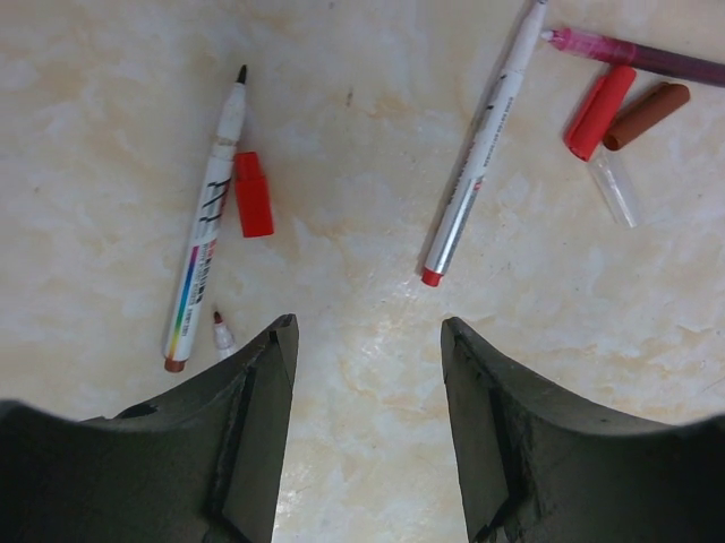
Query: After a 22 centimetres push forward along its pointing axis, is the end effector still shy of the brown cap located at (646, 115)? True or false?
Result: false
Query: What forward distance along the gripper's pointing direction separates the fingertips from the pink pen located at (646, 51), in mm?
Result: about 117 millimetres
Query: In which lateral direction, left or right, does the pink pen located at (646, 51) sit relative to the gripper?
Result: right
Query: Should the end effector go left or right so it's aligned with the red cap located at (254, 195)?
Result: left
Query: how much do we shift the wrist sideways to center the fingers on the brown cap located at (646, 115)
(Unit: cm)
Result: right 12.4 centimetres
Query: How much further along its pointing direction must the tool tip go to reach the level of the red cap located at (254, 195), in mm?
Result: about 57 millimetres
